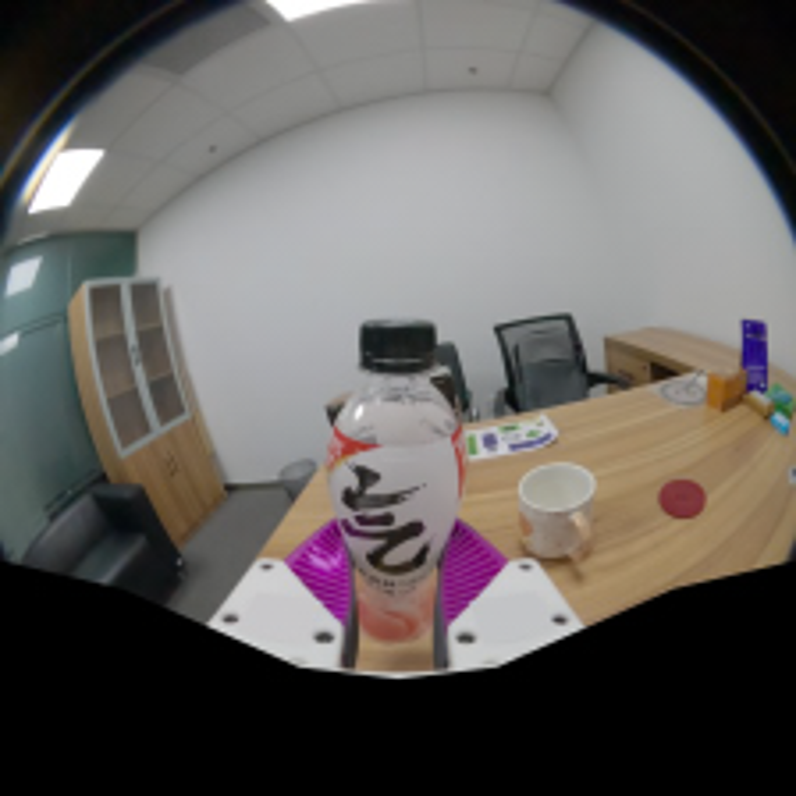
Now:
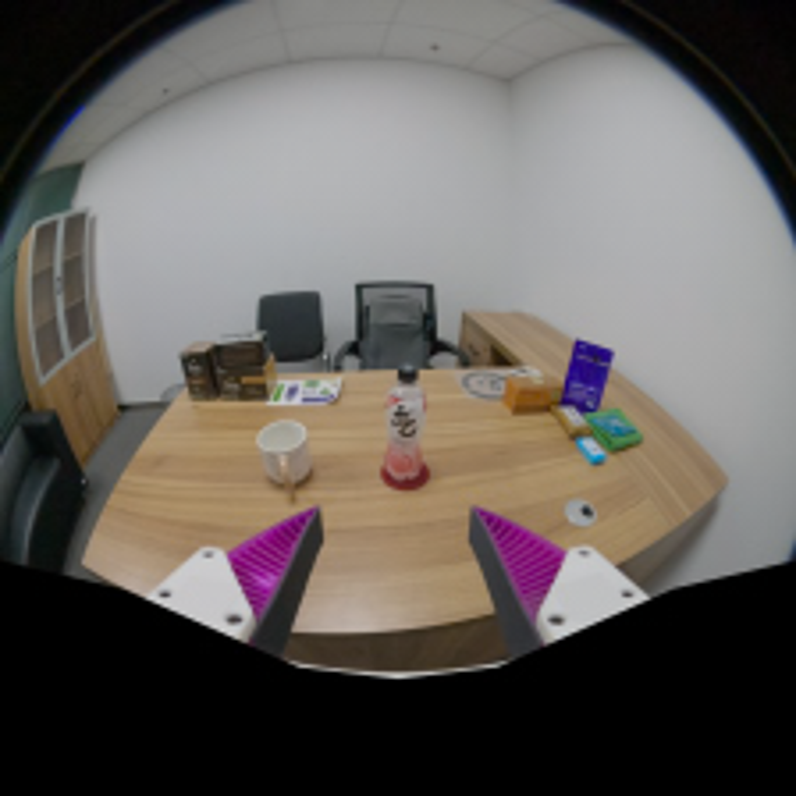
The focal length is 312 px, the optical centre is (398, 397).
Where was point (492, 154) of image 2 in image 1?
[571, 170]
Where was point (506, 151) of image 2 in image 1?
[581, 164]
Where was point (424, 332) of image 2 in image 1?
[578, 364]
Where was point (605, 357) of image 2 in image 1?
[763, 330]
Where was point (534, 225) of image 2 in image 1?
[637, 232]
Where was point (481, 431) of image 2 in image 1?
[711, 435]
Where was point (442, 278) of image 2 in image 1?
[570, 309]
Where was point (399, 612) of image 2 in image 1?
out of view
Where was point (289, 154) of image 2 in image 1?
[380, 202]
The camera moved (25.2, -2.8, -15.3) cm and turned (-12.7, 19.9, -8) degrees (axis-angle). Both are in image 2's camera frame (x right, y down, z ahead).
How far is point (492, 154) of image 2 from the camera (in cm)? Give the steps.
Same point in image 1: (571, 170)
Lens distortion: too large to triangulate
Depth ≈ 149.0 cm
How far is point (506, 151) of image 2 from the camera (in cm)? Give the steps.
Same point in image 1: (581, 164)
Lens distortion: too large to triangulate
Depth ≈ 147.9 cm
